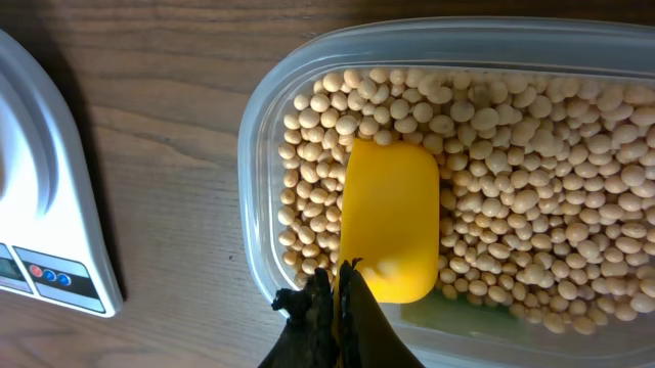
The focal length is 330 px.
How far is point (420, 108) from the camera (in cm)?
11.6
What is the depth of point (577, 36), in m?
0.087
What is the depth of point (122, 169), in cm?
22.6
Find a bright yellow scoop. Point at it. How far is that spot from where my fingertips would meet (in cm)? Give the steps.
Where the fingertips would meet: pixel (323, 304), depth: about 9.5 cm
Bright yellow scoop: pixel (390, 216), depth: about 11.5 cm
Ahead = object depth - fingertip depth = 11.5 - 9.5 = 2.0 cm
Right of the fingertips: about 2.3 cm
Down from the fingertips: about -2.3 cm
Straight-line distance = sqrt(ahead^2 + right^2 + down^2) = sqrt(2.0^2 + 2.3^2 + (-2.3)^2) = 3.8 cm
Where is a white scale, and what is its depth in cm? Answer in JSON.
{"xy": [55, 266], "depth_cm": 24.9}
